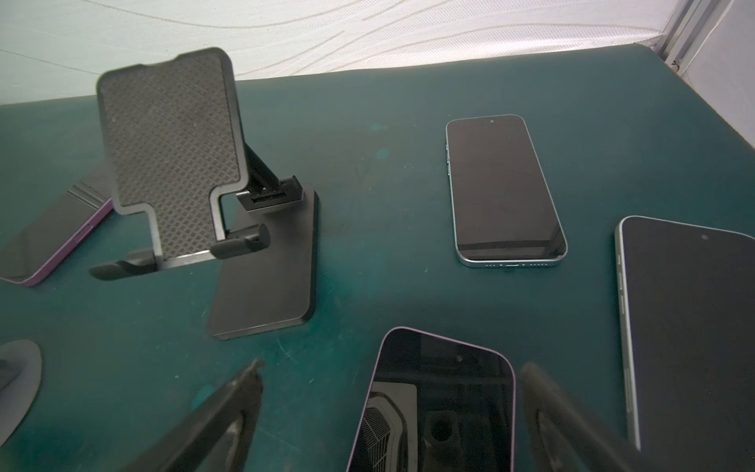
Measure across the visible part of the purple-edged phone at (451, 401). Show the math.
True size ≈ 7.4 cm
Edge pixels: (366, 399), (515, 403)
Apparent size = √((515 - 366)² + (403 - 399)²) = 149 px
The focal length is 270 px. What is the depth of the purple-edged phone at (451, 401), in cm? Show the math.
Distance from the camera = focal length · true size / apparent size = 270 · 7.4 / 149 = 13.4 cm
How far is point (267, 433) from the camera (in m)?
0.142
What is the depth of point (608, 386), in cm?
13.4
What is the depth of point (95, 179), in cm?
30.5
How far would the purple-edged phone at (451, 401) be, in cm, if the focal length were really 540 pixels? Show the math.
Distance from the camera = focal length · true size / apparent size = 540 · 7.4 / 149 = 26.8 cm
